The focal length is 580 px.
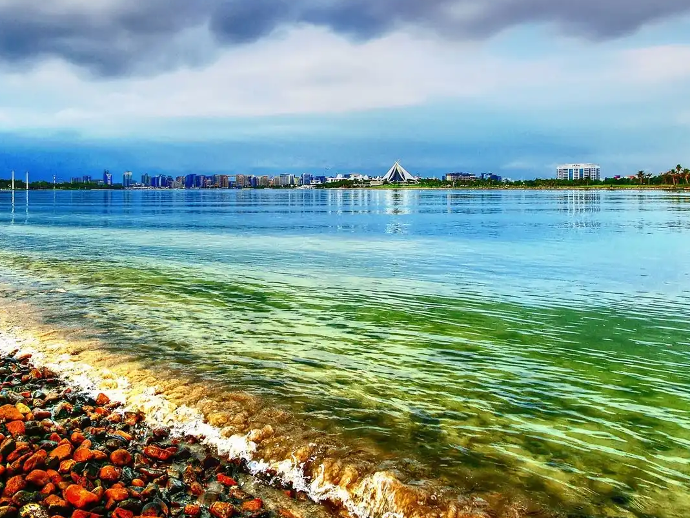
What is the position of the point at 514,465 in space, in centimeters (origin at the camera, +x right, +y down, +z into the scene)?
(223, 280, 841)

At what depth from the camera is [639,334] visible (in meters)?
16.9

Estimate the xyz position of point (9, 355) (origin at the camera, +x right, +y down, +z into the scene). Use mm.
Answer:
(-7321, 2125, 11687)

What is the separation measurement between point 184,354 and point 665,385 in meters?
9.81

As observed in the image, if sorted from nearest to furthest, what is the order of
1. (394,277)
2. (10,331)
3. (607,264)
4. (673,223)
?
(10,331) < (394,277) < (607,264) < (673,223)

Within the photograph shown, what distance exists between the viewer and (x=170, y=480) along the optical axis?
689cm

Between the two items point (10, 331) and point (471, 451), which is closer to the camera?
point (471, 451)

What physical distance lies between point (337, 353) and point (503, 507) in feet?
21.8

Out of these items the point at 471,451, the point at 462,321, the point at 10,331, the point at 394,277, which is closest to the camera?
the point at 471,451

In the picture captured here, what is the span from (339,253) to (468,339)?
22270 millimetres

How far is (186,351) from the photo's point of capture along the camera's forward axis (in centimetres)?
1330

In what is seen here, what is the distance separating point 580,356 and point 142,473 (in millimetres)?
10618

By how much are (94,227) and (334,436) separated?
6189cm

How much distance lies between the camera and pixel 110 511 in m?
5.83

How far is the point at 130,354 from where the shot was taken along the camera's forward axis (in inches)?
500

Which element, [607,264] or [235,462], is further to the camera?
[607,264]

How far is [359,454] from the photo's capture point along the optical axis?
8227mm

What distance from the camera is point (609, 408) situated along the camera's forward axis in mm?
10950

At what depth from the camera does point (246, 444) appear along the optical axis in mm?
8441

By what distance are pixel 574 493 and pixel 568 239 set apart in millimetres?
44090

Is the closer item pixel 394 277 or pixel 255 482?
pixel 255 482

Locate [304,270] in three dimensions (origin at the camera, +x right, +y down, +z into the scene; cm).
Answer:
(-209, 56, 2868)

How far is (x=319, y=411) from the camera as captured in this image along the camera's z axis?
386 inches
